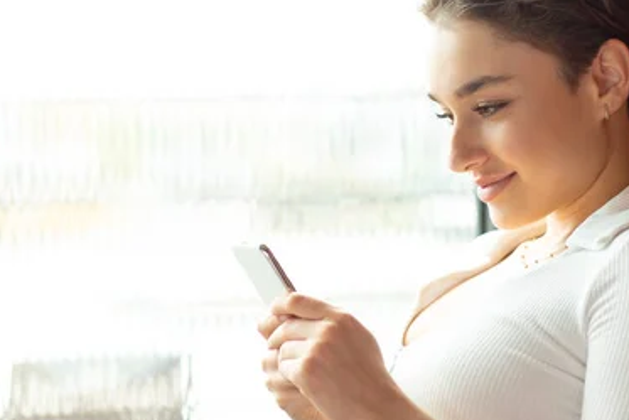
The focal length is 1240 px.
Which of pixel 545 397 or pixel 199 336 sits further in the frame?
pixel 199 336

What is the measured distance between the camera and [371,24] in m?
2.07

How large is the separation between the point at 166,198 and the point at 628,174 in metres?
0.91

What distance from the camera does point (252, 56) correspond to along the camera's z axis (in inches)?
79.9

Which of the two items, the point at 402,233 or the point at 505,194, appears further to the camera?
the point at 402,233

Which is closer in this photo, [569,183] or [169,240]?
[569,183]

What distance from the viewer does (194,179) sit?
6.64 feet

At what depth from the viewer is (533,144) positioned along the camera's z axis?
125 cm

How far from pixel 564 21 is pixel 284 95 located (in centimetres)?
86

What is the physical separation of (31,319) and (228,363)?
0.33 m

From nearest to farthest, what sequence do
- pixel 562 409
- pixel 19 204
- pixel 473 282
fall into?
1. pixel 562 409
2. pixel 473 282
3. pixel 19 204

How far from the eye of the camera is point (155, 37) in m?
1.99

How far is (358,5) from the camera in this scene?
6.78ft

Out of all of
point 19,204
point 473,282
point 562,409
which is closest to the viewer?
point 562,409

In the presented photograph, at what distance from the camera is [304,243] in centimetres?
208

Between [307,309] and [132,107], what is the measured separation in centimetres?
87

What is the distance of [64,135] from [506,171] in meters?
0.91

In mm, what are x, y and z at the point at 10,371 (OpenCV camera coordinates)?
(-479, 256, 2001)

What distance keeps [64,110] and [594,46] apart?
985 millimetres

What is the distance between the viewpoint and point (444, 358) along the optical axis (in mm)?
1277

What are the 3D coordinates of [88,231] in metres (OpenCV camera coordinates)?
(-0.36, 0.03, 2.00)

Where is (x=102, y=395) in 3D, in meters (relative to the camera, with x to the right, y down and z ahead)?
(-0.34, 0.30, 2.03)

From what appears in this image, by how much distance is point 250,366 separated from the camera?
209cm
